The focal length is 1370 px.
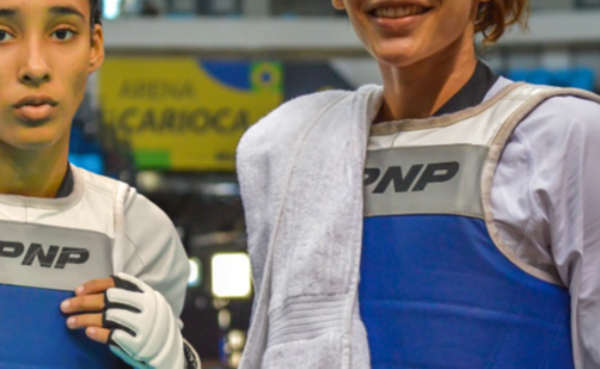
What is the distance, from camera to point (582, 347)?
155cm

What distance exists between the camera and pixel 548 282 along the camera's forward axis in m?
1.57

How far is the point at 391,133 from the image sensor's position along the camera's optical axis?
1713mm

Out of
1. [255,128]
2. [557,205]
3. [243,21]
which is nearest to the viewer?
[557,205]

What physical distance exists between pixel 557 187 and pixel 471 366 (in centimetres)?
23

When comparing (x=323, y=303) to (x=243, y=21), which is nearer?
(x=323, y=303)

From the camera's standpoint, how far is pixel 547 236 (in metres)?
1.57

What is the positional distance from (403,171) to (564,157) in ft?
0.67

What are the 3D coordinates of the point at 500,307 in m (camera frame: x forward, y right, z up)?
(1.56, 0.23, -0.14)

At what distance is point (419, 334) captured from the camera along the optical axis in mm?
1576

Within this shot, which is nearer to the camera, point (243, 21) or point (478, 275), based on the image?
point (478, 275)

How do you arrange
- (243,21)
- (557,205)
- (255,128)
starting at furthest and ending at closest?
(243,21) > (255,128) > (557,205)

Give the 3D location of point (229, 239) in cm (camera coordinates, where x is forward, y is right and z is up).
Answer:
(705, -36, -28)

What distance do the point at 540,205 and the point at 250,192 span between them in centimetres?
41

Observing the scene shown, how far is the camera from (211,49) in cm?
2259

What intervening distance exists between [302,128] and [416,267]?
0.28 metres

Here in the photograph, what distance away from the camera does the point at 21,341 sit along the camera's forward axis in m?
1.70

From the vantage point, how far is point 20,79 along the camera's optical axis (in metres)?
1.76

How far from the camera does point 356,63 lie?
2254 centimetres

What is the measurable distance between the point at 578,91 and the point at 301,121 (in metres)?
0.38

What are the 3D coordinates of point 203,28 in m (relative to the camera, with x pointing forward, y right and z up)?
(22.54, -1.59, 2.56)

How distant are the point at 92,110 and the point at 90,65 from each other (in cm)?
1694

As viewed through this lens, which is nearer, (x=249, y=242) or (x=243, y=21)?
(x=249, y=242)
